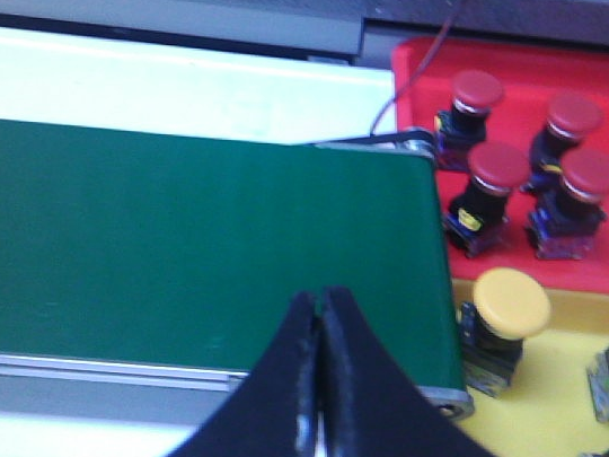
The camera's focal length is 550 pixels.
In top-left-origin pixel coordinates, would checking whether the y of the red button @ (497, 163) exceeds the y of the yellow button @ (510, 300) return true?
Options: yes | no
no
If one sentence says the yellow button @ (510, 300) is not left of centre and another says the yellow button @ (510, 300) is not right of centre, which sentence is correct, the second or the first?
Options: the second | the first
the first
